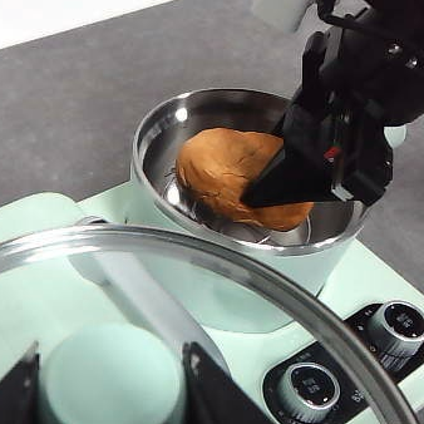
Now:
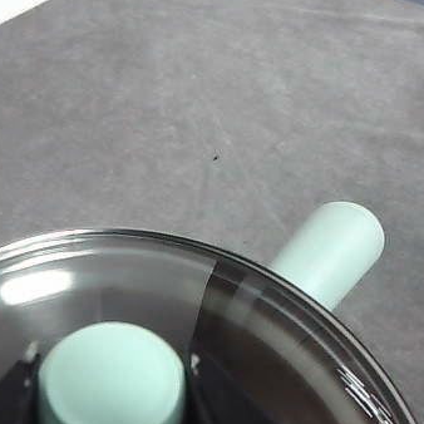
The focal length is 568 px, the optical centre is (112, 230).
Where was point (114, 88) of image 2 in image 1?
[269, 51]
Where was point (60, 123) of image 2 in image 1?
[228, 65]
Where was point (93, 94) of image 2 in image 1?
[254, 51]
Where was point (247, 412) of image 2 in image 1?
on the gripper
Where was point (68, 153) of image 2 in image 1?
[230, 83]
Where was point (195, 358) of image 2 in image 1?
on the gripper
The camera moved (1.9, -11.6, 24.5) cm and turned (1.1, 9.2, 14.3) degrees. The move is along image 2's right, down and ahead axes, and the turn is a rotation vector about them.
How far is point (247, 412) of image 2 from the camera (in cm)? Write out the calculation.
In image 1: it moves with the camera, so can't triangulate
Depth ≈ 9.1 cm
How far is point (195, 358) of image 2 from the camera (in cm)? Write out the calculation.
In image 1: it moves with the camera, so can't triangulate
Depth ≈ 11.4 cm
